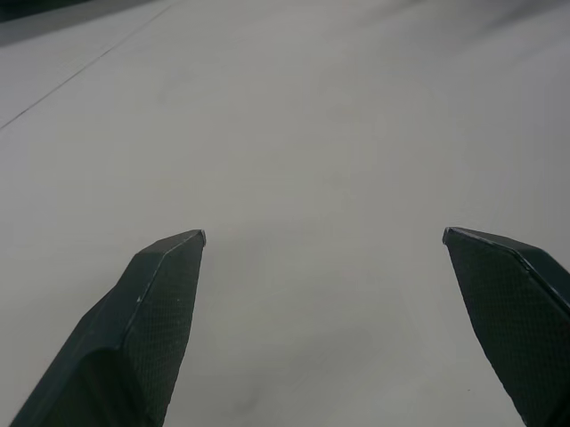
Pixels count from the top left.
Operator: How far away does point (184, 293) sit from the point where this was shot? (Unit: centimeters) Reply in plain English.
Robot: I'd estimate 8.3 cm.
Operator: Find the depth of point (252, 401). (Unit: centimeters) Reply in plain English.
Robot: Somewhere near 9.9 cm.
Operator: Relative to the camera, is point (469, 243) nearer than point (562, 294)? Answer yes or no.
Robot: No.
